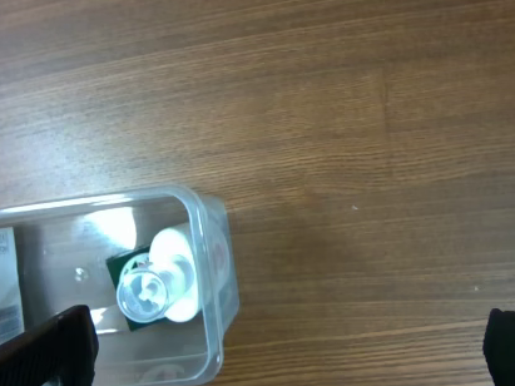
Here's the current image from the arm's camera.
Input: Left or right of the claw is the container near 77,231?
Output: left
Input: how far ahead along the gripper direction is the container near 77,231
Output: ~24.7 cm
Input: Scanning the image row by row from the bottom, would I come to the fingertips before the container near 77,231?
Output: yes
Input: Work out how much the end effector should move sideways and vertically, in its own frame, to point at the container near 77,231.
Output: 20.9 cm to the left and 13.0 cm down
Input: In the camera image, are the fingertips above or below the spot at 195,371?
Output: above
